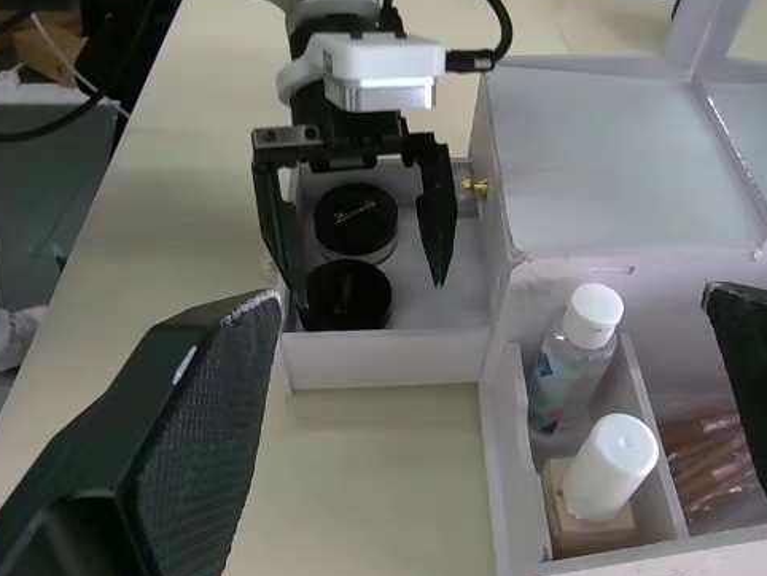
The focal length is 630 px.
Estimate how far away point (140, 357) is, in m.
0.07
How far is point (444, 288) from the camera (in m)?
0.39
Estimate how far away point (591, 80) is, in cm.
37.4
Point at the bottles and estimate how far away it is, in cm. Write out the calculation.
Location: (567, 373)
Edge pixels: (542, 349), (603, 377)
Apparent size = √((603 - 542)² + (377 - 349)²) = 67 px
Physical size ≈ 3.1 cm
Depth = focal length · physical size / apparent size = 630 · 3.1 / 67 = 29.1 cm
